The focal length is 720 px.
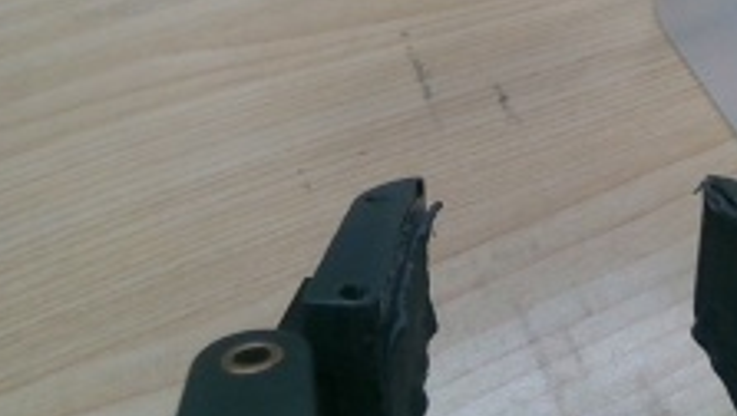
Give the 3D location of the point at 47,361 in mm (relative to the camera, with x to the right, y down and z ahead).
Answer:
(-82, 40, 204)

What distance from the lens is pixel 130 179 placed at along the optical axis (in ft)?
0.74

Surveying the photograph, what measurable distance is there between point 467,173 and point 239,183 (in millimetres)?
67

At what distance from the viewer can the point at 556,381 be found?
172mm

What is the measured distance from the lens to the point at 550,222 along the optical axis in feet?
0.63

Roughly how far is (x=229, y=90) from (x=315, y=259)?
6.8cm

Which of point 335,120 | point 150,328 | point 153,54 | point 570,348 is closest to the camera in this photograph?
point 570,348

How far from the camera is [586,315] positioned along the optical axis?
0.18 meters

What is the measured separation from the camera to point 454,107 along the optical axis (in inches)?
8.54

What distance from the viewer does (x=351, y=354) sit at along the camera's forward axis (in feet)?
0.25

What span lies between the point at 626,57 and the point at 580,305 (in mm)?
84

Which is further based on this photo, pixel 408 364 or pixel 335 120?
pixel 335 120

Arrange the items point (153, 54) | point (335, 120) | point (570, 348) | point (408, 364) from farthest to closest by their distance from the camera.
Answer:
point (153, 54) → point (335, 120) → point (570, 348) → point (408, 364)

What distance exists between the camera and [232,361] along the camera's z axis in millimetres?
73

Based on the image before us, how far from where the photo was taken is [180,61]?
246 millimetres

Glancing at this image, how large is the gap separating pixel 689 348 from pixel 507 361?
0.05m

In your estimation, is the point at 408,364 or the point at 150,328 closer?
the point at 408,364

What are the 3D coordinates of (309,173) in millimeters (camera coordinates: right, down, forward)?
(-16, -10, 216)

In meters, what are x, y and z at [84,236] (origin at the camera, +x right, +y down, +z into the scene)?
(-0.079, 0.008, 0.220)

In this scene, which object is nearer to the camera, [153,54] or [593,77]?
[593,77]

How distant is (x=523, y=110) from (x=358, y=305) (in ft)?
0.49

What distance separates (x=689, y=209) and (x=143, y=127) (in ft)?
0.54

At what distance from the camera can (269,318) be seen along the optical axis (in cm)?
19.7
